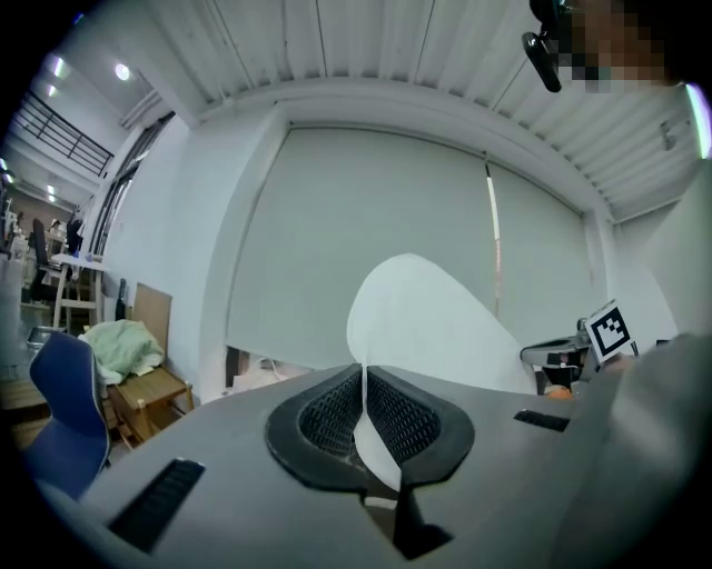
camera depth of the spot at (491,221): 1003 mm.
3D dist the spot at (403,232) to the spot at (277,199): 859 mm.
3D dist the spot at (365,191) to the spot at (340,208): 200 mm.
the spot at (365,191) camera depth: 1013 mm.
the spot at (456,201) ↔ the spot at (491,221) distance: 303 mm.
